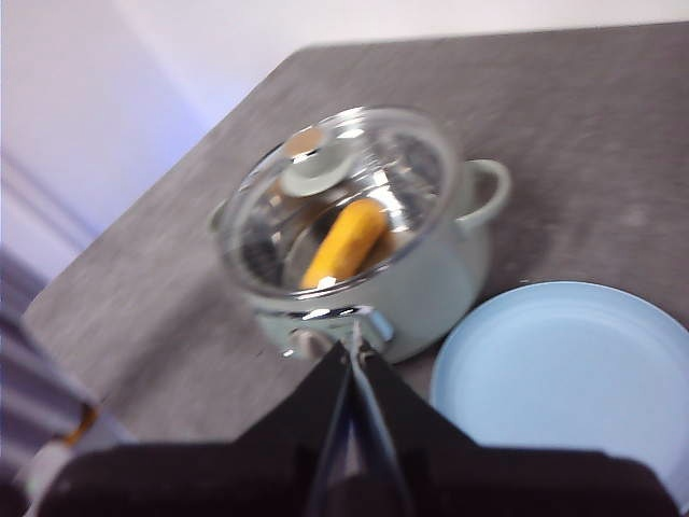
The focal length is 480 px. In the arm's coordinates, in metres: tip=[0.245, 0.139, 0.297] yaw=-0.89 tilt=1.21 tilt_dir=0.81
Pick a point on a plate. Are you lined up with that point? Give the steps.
Plate: at (560, 372)
Where the gripper would land, going straight down: below the picture
Gap right in the picture ≈ 0.085 m
Gap up in the picture ≈ 0.142 m
Picture right, in the arm's axes = (cos(yaw), sin(yaw)) = (cos(-0.89), sin(-0.89)) = (0.629, -0.777)
Picture up, in the arm's axes = (-sin(yaw), cos(yaw)) = (0.777, 0.629)
Move = gap right × picture right + gap up × picture up = 0.085 × (0.629, -0.777) + 0.142 × (0.777, 0.629) = (0.164, 0.023) m
Target = tip + move = (0.245, 0.139) + (0.164, 0.023) = (0.409, 0.162) m
Length of the move = √(0.164² + 0.023²) = 0.166 m
Lined up (within 0.02 m)? 0.166 ≥ 0.02, so no
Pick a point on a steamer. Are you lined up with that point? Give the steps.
Steamer: at (361, 248)
Where the gripper would land, going straight down: below the picture
Gap right in the picture ≈ -0.060 m
Gap up in the picture ≈ 0.275 m
Picture right, in the arm's axes = (cos(yaw), sin(yaw)) = (cos(-0.89), sin(-0.89)) = (0.629, -0.777)
Picture up, in the arm's axes = (-sin(yaw), cos(yaw)) = (0.777, 0.629)
Move = gap right × picture right + gap up × picture up = -0.060 × (0.629, -0.777) + 0.275 × (0.777, 0.629) = (0.176, 0.220) m
Target = tip + move = (0.245, 0.139) + (0.176, 0.220) = (0.421, 0.359) m
Length of the move = √(0.176² + 0.220²) = 0.282 m
Lined up (within 0.02 m)? 0.282 ≥ 0.02, so no
